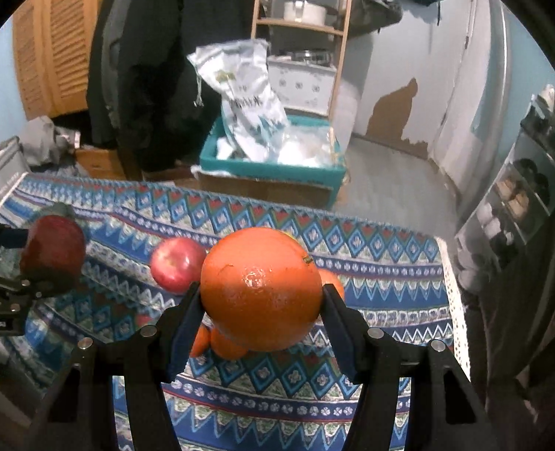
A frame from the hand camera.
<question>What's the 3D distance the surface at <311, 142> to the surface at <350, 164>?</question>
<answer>31.8 in</answer>
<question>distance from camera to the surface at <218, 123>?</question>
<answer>23.5 in</answer>
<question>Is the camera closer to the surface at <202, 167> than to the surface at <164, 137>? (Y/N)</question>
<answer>Y</answer>
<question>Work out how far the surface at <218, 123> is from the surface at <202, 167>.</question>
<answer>7.2 in</answer>
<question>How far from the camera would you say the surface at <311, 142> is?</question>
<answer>20.7 in</answer>
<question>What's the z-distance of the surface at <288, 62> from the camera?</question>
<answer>22.2 in</answer>
